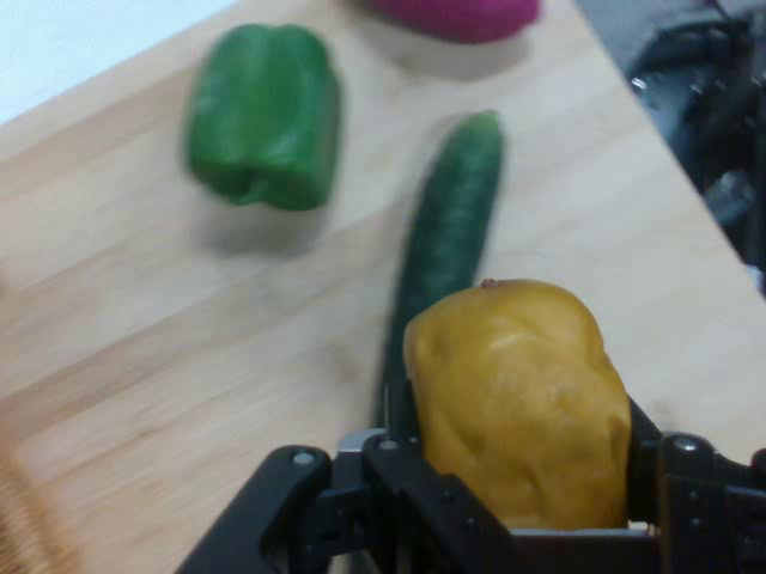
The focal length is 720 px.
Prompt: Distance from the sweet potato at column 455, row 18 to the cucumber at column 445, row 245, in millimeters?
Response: 124 mm

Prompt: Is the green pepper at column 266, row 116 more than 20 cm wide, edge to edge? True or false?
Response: False

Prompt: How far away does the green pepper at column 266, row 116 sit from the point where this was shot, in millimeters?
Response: 319 mm

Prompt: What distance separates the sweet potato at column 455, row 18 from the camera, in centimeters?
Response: 36 cm

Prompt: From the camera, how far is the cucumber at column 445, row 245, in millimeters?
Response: 321 mm

